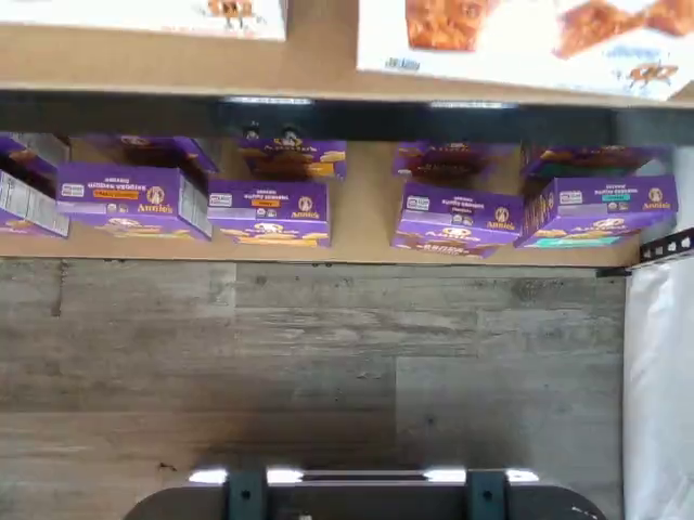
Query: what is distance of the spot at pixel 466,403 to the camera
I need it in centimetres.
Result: 98.3 cm
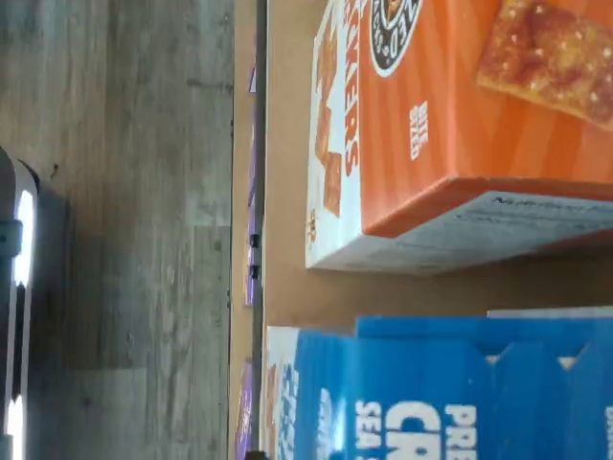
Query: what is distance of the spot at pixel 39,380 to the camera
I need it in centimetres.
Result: 94.6 cm
